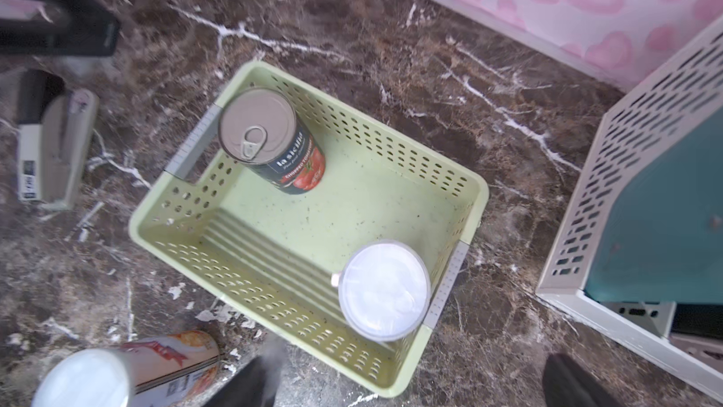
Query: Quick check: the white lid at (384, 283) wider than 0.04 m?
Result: Yes
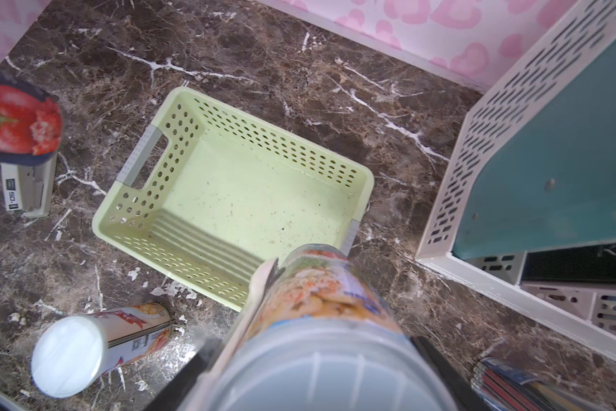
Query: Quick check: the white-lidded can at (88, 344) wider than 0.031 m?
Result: Yes
